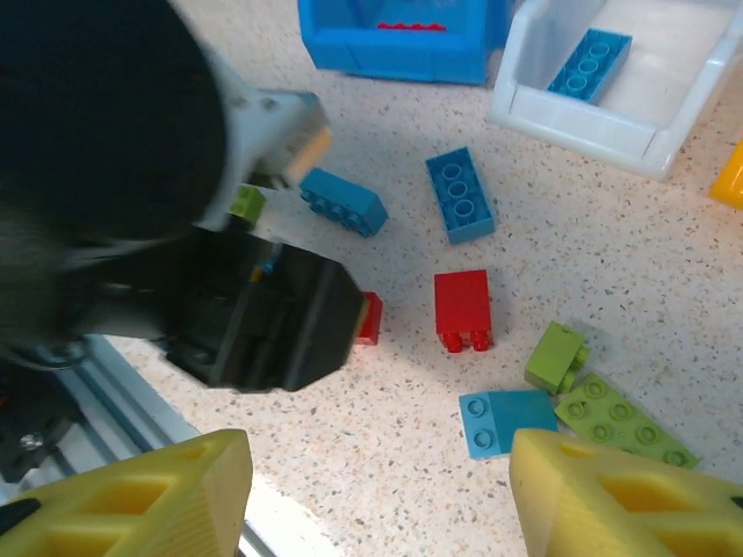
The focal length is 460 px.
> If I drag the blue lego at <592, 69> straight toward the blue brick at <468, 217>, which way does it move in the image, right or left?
Left
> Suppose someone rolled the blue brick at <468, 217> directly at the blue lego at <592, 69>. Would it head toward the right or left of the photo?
Right
